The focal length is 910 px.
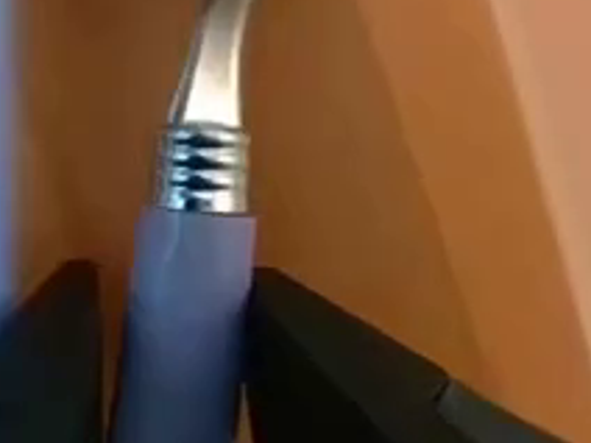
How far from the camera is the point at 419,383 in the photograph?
79 mm

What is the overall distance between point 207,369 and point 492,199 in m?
0.041

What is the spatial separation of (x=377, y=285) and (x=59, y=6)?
0.171 feet

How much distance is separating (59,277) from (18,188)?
20 millimetres

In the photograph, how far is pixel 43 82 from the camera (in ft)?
0.360

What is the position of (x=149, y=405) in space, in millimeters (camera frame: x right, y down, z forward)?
(-16, 19, 96)

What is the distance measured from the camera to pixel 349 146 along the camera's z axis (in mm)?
113

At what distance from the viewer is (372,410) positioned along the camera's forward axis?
7.4 cm

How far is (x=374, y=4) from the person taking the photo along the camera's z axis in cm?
11.1

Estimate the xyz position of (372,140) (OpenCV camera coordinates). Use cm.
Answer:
(0.9, -1.0, 11.3)

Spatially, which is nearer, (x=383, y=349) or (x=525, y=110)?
(x=383, y=349)

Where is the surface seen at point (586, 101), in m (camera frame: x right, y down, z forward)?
(0.033, -0.014, 0.113)

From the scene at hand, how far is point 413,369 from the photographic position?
0.082 metres

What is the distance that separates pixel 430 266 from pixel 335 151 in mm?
18

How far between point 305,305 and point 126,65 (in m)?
0.038

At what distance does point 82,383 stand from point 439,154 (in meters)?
0.056

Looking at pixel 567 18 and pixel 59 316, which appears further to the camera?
pixel 567 18

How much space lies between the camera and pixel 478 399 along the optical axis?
0.078 m

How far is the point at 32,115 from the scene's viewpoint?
0.362 feet

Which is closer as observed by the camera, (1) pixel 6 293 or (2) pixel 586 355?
(1) pixel 6 293

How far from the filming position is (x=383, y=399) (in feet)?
0.247
